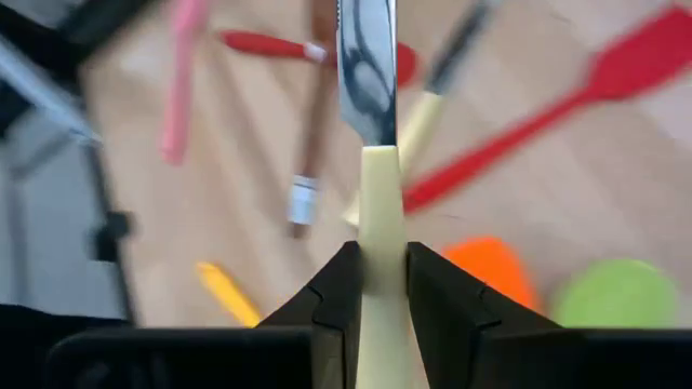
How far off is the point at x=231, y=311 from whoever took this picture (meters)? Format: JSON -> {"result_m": 0.275}
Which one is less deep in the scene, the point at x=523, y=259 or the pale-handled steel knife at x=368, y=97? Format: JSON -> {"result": "pale-handled steel knife at x=368, y=97"}
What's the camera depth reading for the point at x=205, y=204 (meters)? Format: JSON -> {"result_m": 0.315}
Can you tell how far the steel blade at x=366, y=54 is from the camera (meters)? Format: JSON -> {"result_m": 0.099}
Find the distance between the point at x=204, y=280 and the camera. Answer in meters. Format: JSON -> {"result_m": 0.300}
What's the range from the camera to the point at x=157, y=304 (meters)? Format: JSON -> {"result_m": 0.316}
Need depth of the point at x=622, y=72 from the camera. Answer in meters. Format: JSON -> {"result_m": 0.210}
